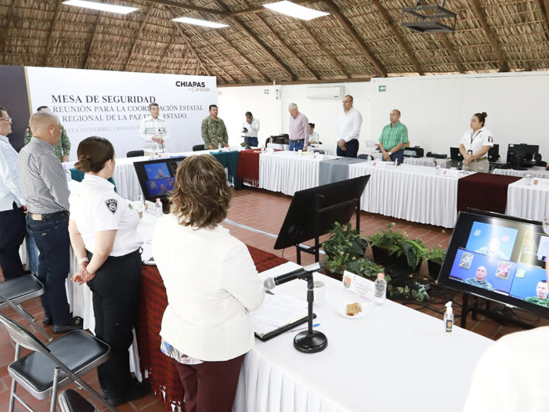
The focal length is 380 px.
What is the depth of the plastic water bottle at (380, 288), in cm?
192.4
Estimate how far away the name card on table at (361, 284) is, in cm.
195.7
